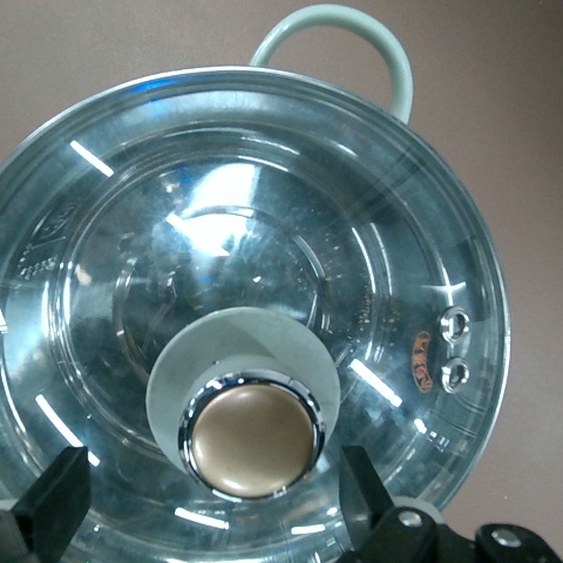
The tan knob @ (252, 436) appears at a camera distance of thirteen centimetres.
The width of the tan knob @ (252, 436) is four centimetres.
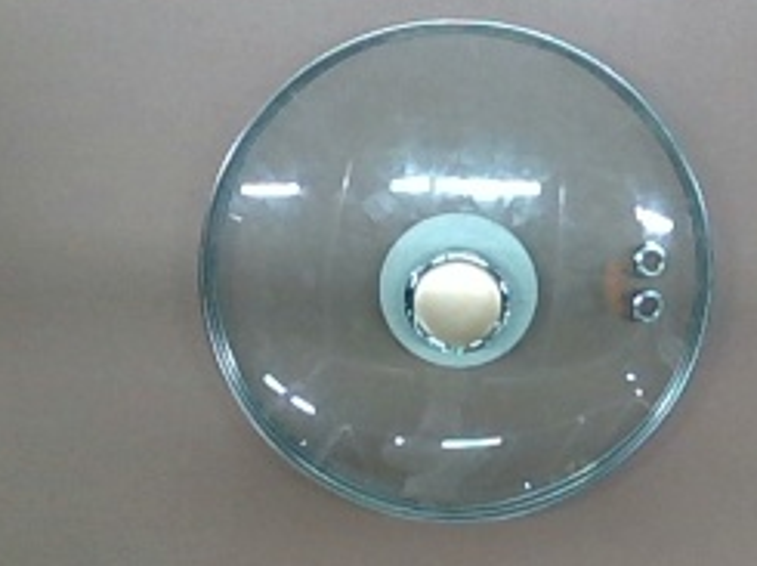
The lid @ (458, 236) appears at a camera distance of fifty-three centimetres.
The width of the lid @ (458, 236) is twenty-four centimetres.
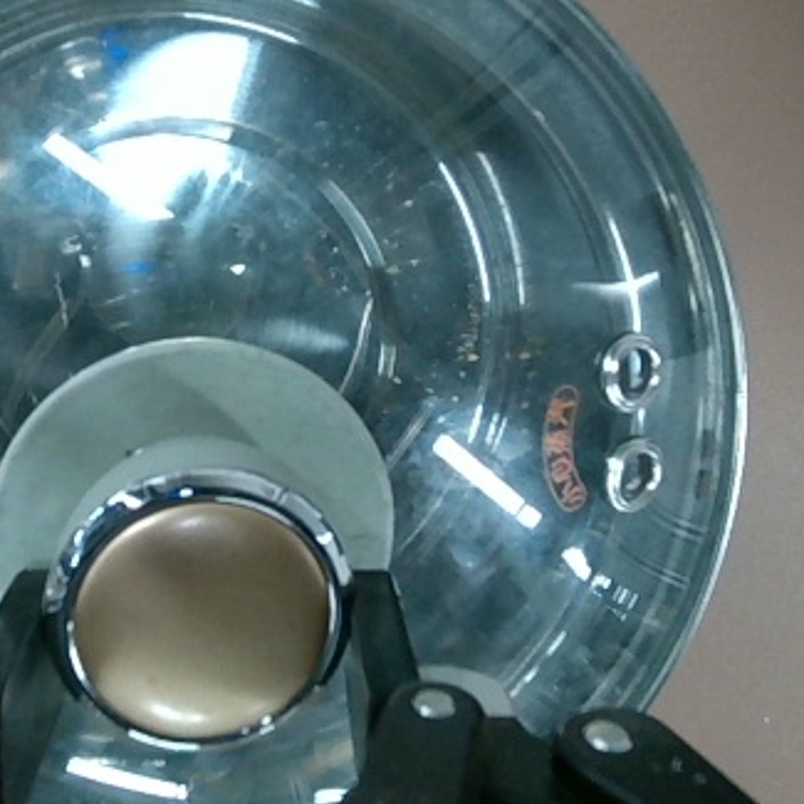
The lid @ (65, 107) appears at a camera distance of twenty-two centimetres.
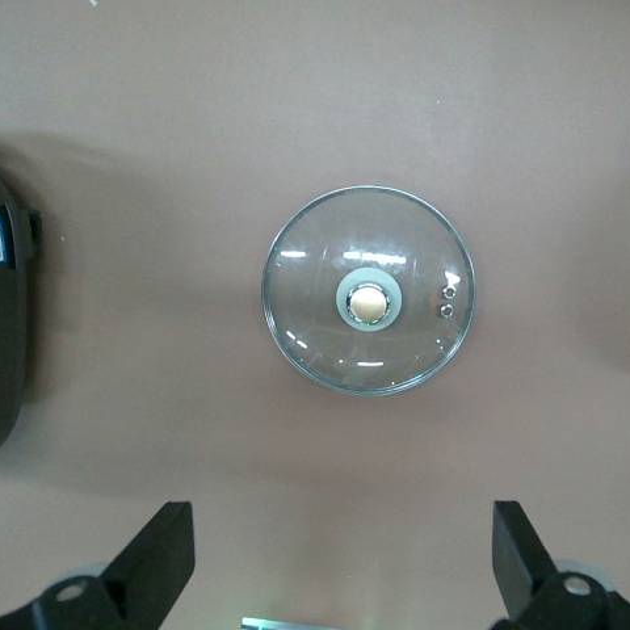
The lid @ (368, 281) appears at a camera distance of fifty-three centimetres.
